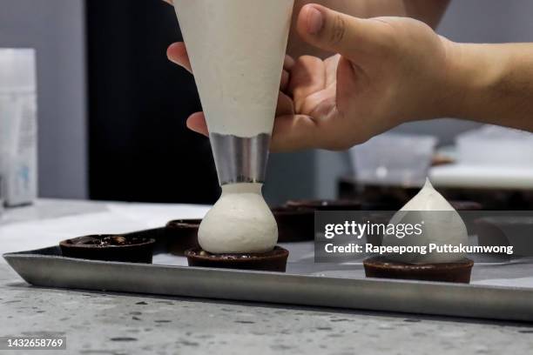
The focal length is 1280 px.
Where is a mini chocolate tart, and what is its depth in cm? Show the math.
Location: (419, 271)
Edge pixels: (365, 268), (470, 272)
Size in pixels = √((470 − 365)² + (272 − 268)²) = 105 px
Real size ≈ 6.5 cm
Distance = focal length × real size ÷ size in pixels = 1280 × 6.5 ÷ 105 = 79.2 cm
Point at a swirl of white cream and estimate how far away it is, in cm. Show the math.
Location: (432, 228)
Edge pixels: (411, 263), (443, 197)
Size in pixels = √((443 − 411)² + (263 − 197)²) = 73 px
Real size ≈ 4.8 cm
Distance = focal length × real size ÷ size in pixels = 1280 × 4.8 ÷ 73 = 84.2 cm
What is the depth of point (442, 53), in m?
0.93
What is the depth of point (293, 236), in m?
1.05
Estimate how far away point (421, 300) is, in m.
0.75
